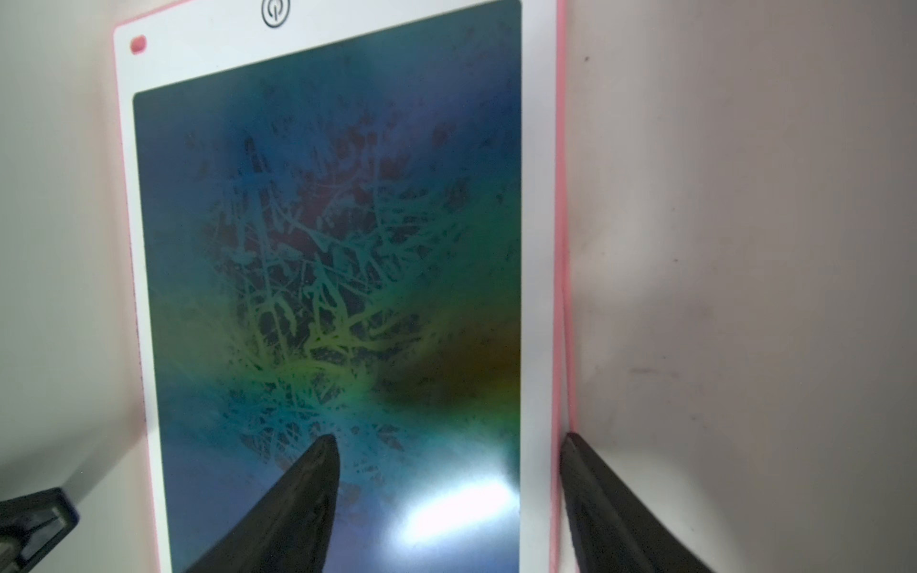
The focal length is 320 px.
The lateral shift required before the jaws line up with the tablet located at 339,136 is 0.037 m left.
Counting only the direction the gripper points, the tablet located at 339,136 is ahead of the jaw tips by 0.050 m.
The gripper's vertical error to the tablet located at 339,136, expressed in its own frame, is 0.080 m up.
